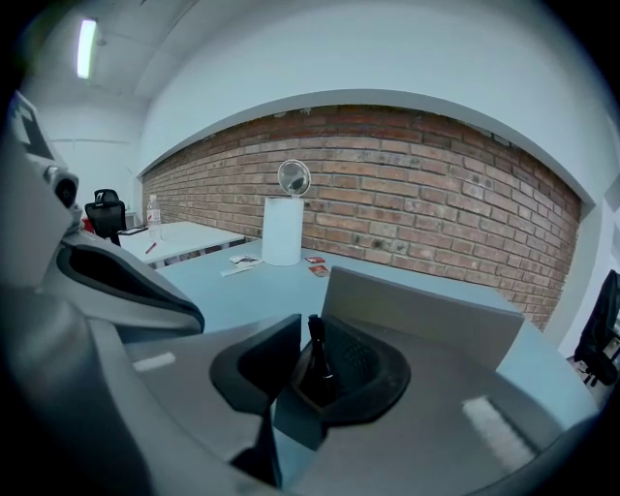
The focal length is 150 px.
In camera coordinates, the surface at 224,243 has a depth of 70 centimeters.
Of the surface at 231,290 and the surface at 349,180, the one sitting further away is the surface at 349,180.
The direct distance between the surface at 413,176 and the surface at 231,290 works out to 70 centimeters.
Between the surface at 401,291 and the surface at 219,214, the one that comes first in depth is the surface at 401,291.
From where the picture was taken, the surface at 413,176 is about 47 centimeters away.
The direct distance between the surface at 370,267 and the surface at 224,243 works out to 71 centimeters.
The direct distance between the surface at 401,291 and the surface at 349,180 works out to 57 centimeters.
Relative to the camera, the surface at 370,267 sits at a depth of 53 centimeters.
